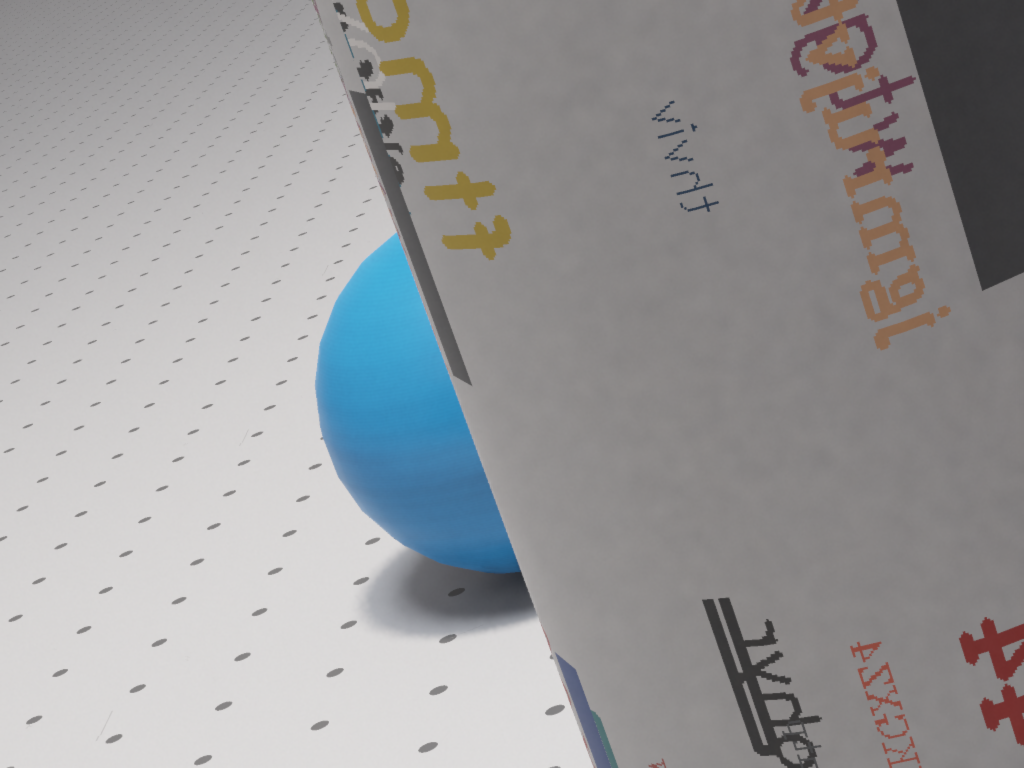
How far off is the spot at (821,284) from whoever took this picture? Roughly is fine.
Its depth is about 191 mm.
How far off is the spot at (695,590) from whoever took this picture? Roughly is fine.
Its depth is about 205 mm.
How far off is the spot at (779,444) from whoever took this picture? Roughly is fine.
Its depth is about 196 mm.
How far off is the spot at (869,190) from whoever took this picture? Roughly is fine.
Its depth is about 189 mm.
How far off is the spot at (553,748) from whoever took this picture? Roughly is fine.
Its depth is about 354 mm.
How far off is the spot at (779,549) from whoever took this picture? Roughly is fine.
Its depth is about 200 mm.
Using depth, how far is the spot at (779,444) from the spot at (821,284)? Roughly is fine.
They're about 14 mm apart.
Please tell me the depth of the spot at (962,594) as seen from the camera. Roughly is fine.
I'd say 199 mm.
